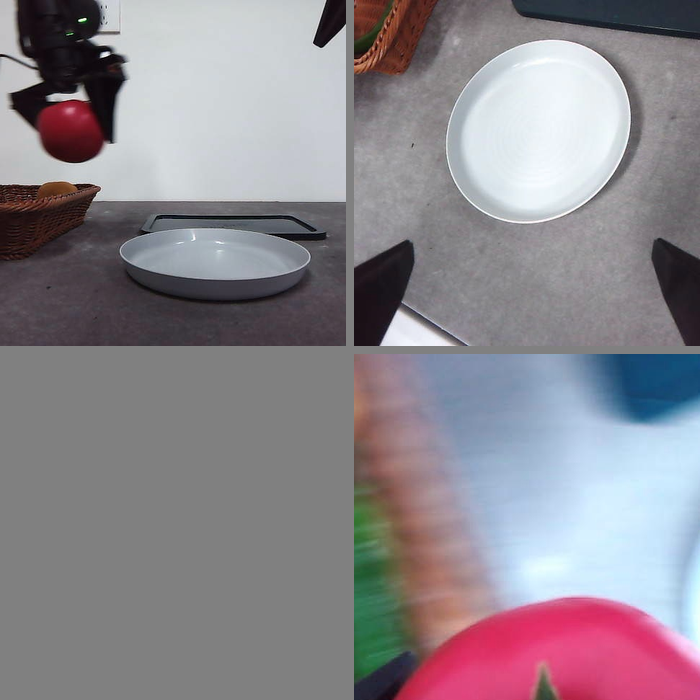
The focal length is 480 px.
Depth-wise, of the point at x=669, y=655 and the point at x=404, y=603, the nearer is the point at x=669, y=655.
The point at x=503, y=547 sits 0.242 meters from the camera.
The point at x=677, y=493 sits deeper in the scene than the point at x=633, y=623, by 0.160 meters.
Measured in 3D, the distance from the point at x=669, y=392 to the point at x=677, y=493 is 0.051 meters.
